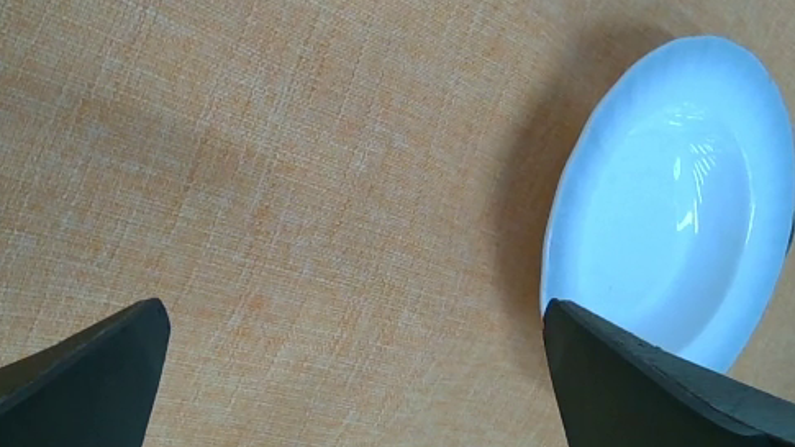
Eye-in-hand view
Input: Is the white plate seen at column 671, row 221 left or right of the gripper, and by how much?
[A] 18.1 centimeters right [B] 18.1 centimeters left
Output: A
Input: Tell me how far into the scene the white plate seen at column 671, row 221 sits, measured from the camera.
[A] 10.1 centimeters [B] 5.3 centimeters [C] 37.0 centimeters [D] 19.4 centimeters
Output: C
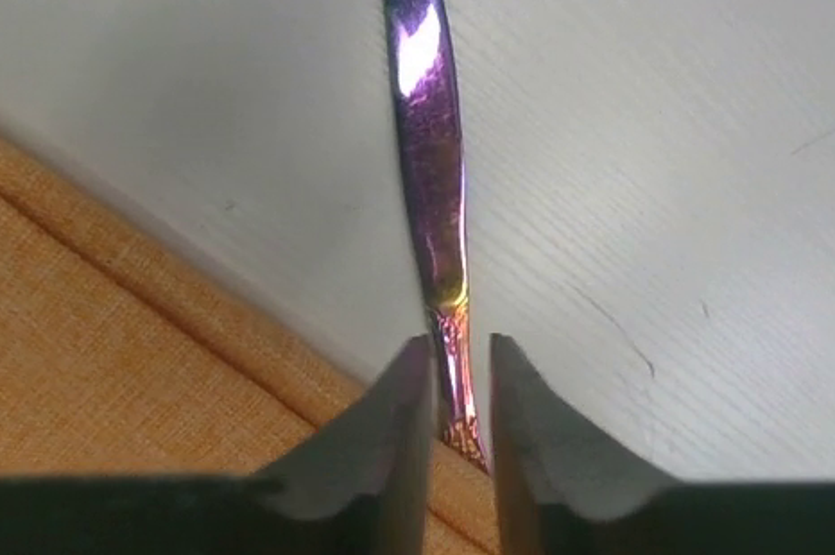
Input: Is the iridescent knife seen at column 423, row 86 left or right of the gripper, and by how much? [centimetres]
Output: 1.3 centimeters left
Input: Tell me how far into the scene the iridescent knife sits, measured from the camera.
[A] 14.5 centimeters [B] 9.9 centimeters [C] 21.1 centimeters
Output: C
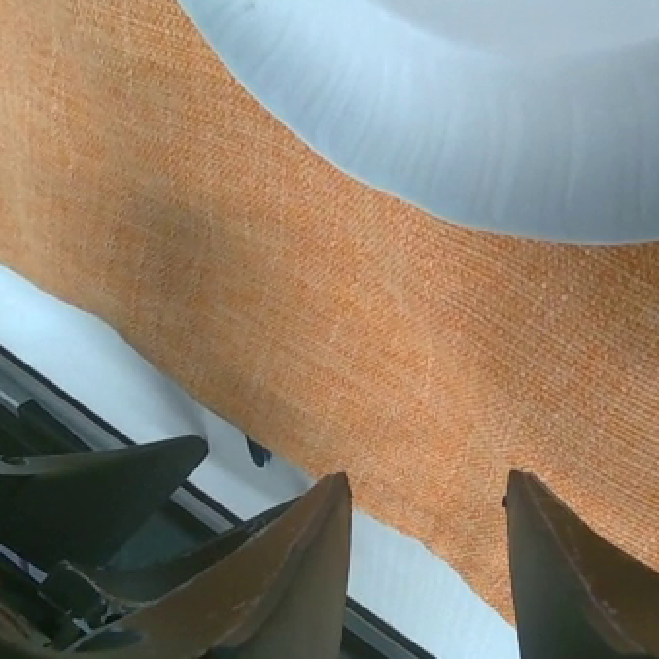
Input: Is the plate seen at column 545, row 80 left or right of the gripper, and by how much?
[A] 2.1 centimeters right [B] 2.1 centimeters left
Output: A
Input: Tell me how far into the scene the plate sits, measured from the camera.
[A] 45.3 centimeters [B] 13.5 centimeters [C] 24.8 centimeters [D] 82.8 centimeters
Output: B
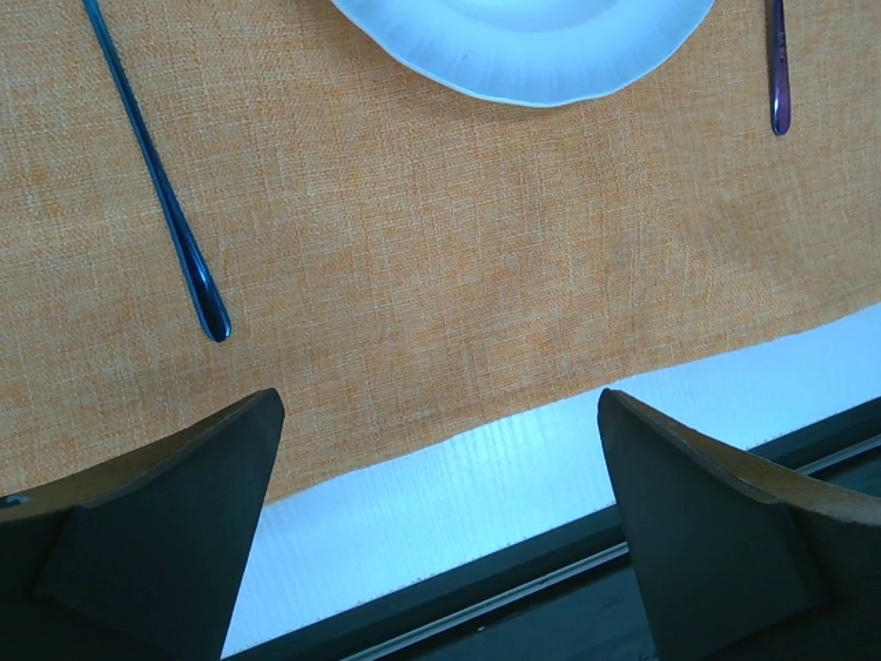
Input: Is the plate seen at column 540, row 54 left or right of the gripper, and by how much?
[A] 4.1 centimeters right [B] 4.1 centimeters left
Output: A
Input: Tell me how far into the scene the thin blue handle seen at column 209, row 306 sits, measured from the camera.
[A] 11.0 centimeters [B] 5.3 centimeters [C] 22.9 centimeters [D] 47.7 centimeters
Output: C
